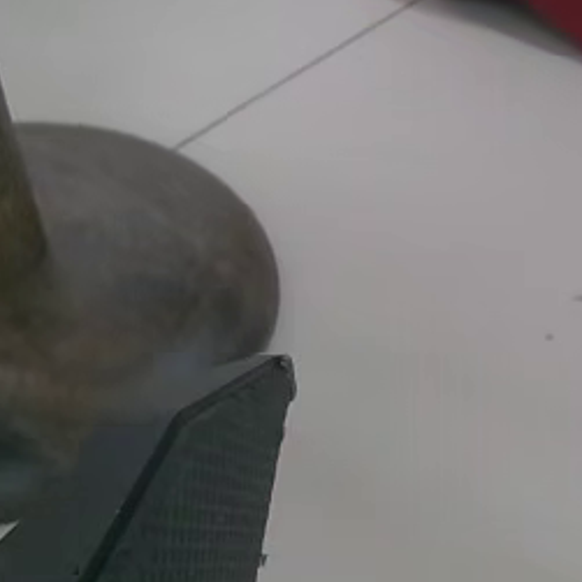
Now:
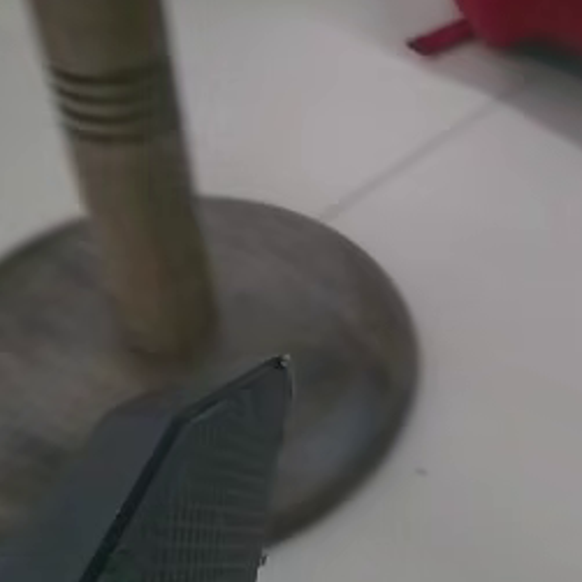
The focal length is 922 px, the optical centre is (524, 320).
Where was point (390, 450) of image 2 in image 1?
hidden
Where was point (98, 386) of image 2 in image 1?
out of view
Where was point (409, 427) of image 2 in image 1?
hidden
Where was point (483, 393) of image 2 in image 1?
[345, 324]
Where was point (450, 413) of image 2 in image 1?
[309, 346]
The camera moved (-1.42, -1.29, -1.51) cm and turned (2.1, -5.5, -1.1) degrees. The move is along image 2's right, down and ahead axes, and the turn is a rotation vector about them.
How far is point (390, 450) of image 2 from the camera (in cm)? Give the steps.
Match in image 1: hidden, so can't triangulate
Estimated depth ≈ 27.9 cm
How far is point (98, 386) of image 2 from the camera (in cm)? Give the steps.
Match in image 1: out of view, so can't triangulate
Estimated depth ≈ 26.9 cm
